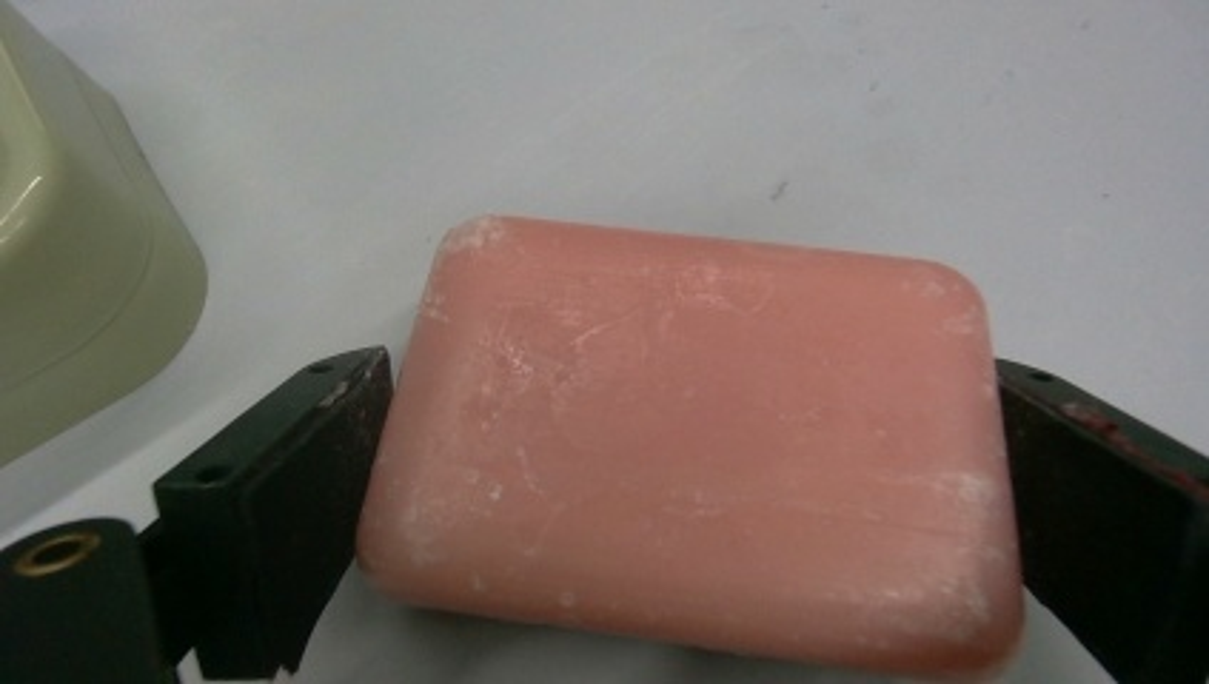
### Point to the pale green soap dish, then give the depth in cm.
(72, 269), 9 centimeters

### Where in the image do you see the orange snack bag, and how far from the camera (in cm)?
Not visible.

### What's the z-distance of the pink soap bar at pixel (700, 457) from the camera in cm? Just the number.
7

